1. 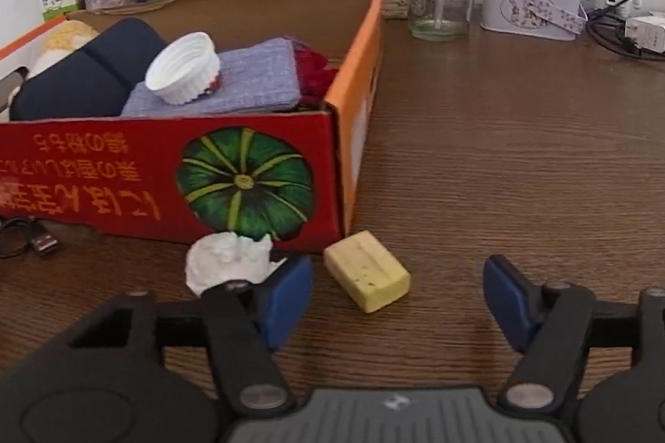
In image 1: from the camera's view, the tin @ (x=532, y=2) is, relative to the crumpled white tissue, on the right.
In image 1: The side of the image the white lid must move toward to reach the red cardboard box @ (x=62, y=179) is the left.
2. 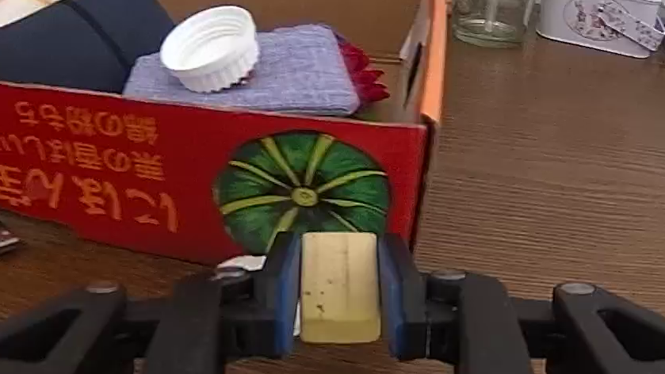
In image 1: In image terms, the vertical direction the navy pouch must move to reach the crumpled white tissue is down.
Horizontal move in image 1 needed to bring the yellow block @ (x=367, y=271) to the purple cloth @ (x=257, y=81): left.
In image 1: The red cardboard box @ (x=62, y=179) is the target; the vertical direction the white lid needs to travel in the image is down.
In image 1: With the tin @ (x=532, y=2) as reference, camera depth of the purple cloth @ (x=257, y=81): closer.
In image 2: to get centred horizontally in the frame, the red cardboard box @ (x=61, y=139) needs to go right.
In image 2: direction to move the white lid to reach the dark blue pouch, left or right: left
